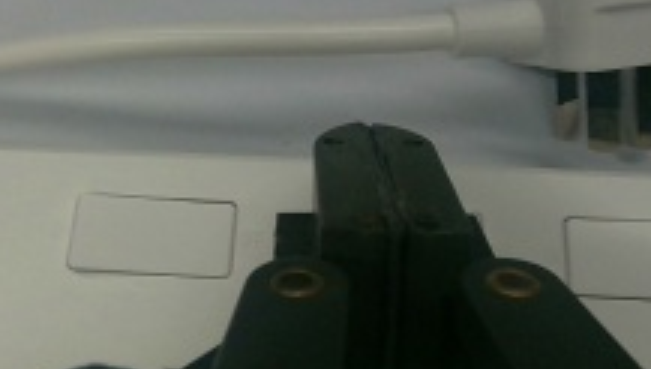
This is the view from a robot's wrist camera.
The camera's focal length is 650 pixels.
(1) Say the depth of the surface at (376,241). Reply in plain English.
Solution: Its depth is about 77 millimeters.
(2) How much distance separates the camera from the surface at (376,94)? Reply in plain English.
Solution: Estimated at 151 millimeters.
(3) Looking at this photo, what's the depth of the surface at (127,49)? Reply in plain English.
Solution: Close to 128 millimeters.
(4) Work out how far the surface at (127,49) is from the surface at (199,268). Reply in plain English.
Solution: roughly 46 millimeters
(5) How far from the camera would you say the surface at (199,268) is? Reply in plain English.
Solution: Its depth is about 117 millimeters.
